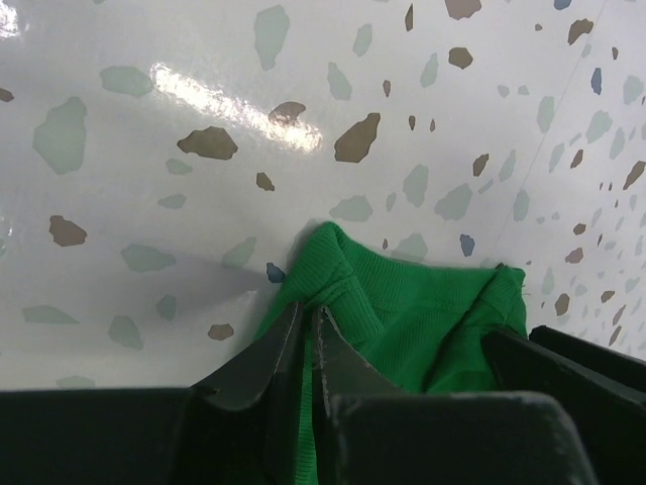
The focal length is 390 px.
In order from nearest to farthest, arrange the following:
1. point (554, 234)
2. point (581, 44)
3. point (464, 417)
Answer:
point (464, 417) → point (581, 44) → point (554, 234)

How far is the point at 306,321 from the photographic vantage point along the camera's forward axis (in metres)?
0.120

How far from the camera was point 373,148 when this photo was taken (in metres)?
0.163

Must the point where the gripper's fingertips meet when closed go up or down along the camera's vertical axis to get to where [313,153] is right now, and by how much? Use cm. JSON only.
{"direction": "up", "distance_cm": 6.0}

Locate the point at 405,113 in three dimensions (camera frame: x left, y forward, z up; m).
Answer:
(-0.032, 0.164, 0.055)

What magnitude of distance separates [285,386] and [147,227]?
0.269ft

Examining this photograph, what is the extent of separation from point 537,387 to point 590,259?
152 millimetres

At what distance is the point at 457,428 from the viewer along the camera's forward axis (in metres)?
0.032

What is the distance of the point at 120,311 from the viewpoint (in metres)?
0.136

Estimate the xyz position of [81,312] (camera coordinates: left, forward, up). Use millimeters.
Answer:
(83, 130, -22)

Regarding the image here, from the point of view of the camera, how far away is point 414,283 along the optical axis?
190 millimetres

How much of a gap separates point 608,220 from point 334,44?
0.791 feet

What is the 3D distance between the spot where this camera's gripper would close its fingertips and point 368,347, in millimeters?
50

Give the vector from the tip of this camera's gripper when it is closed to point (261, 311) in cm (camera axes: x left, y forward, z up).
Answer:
(2.0, 1.6, -0.3)

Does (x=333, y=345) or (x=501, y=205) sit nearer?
(x=333, y=345)

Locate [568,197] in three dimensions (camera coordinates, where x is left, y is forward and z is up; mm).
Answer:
(-148, 241, 30)

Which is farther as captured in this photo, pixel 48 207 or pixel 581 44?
pixel 581 44

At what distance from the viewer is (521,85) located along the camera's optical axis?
0.190 metres

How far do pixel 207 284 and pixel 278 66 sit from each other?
0.082 metres

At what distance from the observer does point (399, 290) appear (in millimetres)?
184

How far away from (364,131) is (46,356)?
5.48 inches

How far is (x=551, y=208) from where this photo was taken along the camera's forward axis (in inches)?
9.31

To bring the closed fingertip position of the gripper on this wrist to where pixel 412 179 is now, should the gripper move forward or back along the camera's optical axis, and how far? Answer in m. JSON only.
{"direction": "forward", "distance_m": 0.030}

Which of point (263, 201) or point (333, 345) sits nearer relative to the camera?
point (333, 345)

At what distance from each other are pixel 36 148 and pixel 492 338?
20.4 centimetres

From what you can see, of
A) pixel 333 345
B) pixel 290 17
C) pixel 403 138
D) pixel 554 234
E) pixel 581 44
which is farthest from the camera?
pixel 554 234

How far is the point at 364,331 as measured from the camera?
16.0cm
